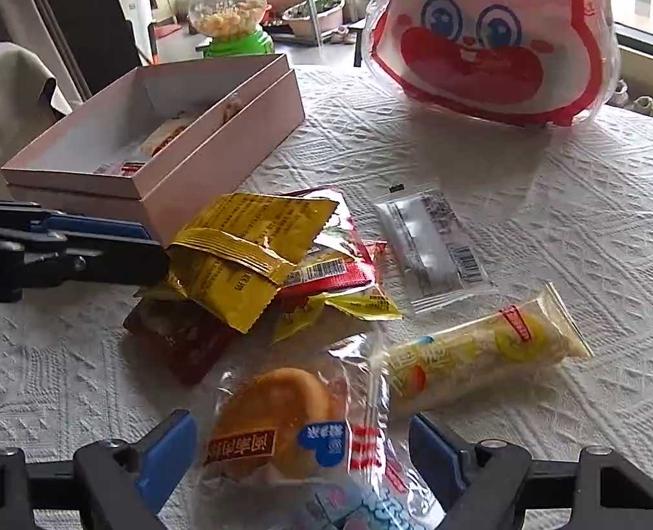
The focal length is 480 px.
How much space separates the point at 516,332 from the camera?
0.628 ft

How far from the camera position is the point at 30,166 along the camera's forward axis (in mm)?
368

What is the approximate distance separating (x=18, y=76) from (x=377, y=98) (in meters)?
0.648

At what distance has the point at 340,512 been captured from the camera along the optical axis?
15.8 cm

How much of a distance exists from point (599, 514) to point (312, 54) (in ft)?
7.624

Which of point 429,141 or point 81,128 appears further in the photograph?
point 81,128

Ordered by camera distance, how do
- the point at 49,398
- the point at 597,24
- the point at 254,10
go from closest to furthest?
the point at 49,398 < the point at 597,24 < the point at 254,10

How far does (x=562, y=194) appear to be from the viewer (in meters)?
0.292

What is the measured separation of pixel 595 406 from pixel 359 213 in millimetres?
185

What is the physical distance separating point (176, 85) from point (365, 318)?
353 millimetres

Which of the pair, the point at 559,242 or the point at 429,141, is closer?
the point at 559,242

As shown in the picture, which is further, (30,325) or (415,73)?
(415,73)

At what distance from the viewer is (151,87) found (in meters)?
0.466

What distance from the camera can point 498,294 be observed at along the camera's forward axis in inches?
9.41

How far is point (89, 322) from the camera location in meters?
0.275

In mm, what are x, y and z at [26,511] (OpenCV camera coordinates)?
(-47, 38, 57)

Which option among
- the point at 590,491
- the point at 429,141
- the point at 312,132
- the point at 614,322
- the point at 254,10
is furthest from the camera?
the point at 254,10

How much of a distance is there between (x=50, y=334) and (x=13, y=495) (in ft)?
0.820

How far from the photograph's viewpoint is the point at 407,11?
34.6 cm

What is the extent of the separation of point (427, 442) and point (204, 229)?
171 mm

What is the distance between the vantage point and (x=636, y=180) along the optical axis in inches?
11.44

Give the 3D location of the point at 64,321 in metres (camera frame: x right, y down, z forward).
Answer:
(-0.171, 0.035, 0.280)

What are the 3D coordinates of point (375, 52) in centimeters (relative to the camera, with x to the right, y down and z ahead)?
(4.5, -19.0, 39.7)
